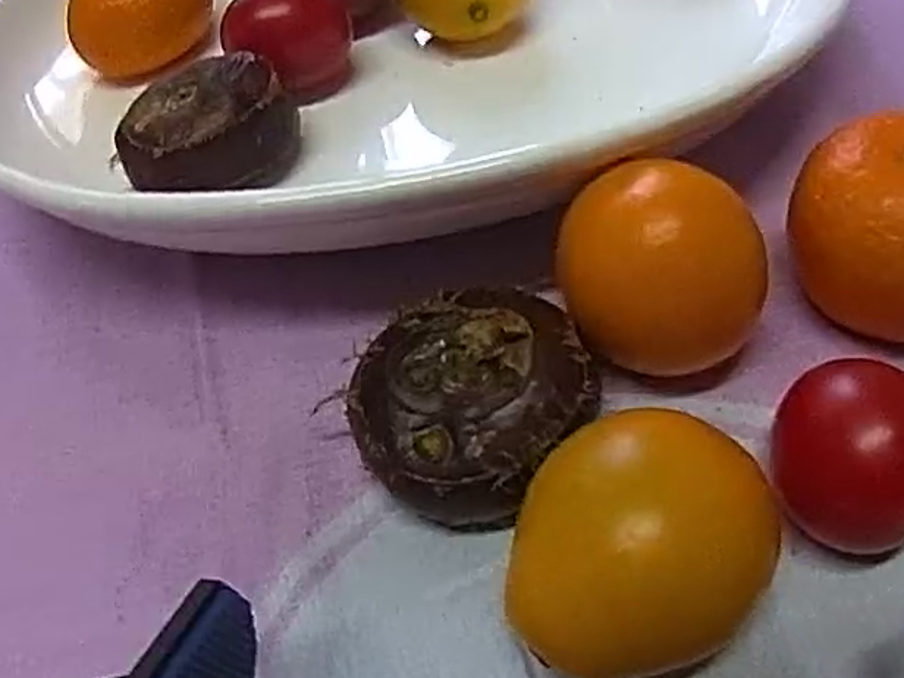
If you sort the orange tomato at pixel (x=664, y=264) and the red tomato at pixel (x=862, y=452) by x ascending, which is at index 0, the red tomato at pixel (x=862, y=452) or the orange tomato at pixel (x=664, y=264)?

the orange tomato

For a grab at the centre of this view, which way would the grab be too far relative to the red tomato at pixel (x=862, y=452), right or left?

left

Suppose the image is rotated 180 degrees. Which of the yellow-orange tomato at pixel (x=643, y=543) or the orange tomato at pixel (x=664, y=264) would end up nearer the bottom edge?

the orange tomato

